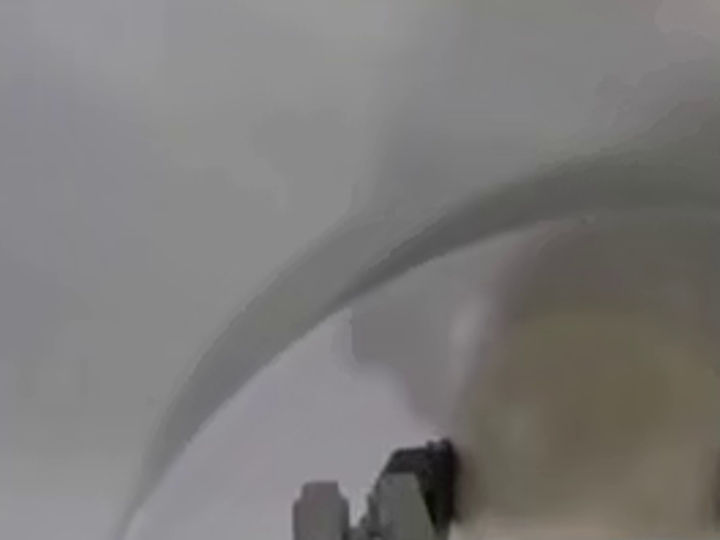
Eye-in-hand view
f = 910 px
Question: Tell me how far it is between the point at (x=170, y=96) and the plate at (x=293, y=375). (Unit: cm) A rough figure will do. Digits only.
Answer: 9

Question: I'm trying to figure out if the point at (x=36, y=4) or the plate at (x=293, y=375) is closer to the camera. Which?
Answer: plate at (x=293, y=375)

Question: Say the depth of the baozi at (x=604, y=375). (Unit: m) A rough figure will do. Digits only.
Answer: 0.23

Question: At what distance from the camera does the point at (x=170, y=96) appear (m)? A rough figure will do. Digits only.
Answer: 0.26

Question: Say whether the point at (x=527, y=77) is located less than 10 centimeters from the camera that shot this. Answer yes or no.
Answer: No.

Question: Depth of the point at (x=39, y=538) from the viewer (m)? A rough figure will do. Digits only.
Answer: 0.27

